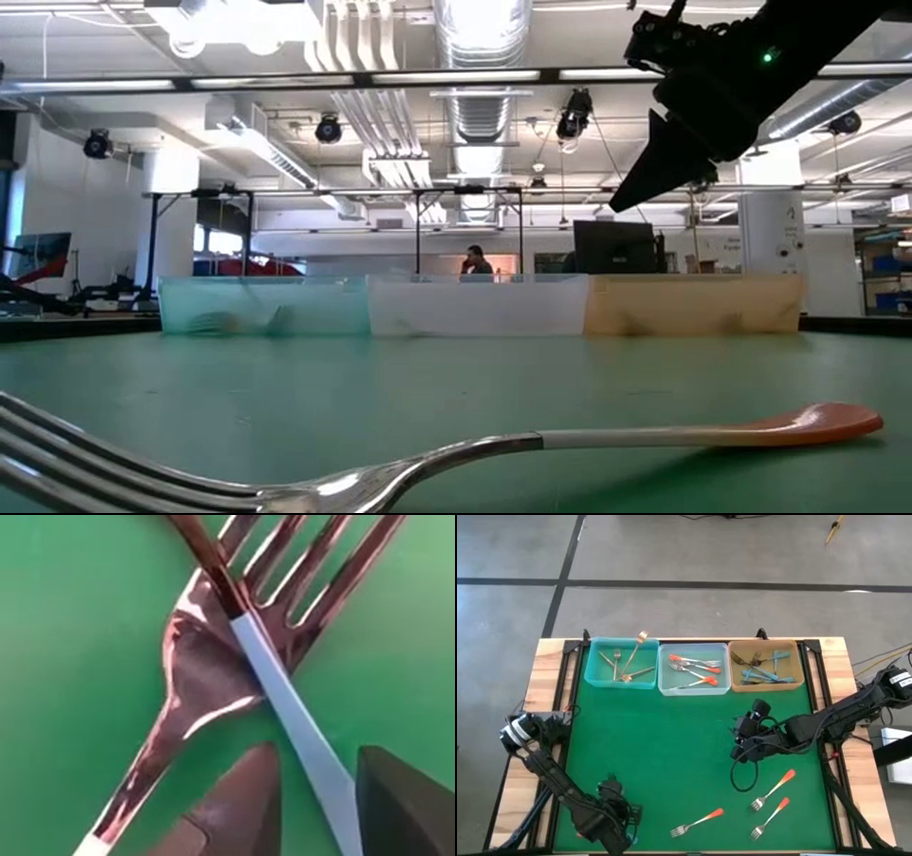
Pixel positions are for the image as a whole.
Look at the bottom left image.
[request] What's the depth of the spot at 93,628 in this frame, in cm? Digits only.
[reply] 11.8
[request] Could you estimate how far the spot at 316,799 is from the camera, in cm? Digits only.
[reply] 12.1
[request] Give the depth of the pale-handled fork at 305,751 relative to the camera. Report lengths in cm. Digits only.
[reply] 11.7
[request] Quick check: how far is the spot at 204,533 from the pale-handled fork at 305,751, in cm? Digits only.
[reply] 4.7
[request] Let me know the depth of the spot at 231,709. Report lengths in cm. Digits only.
[reply] 11.7
[request] From the camera, how far is the spot at 204,533, in cm? Digits only.
[reply] 11.2
